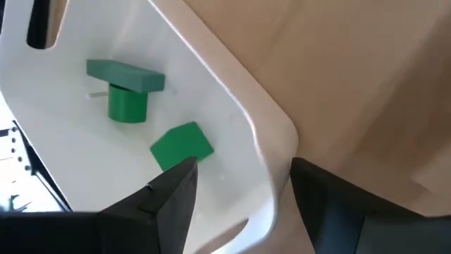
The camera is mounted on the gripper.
Which is nearer to bumping into the top border of the picture: the green cylinder near (127,101) or the green block near (182,144)?
=> the green cylinder
If the green cylinder near (127,101) gets towed away from the middle of the image, which side goes last, right or left?
=> right
To bring the green cylinder near (127,101) to the middle of the view, should the viewport pan right or left?
=> left
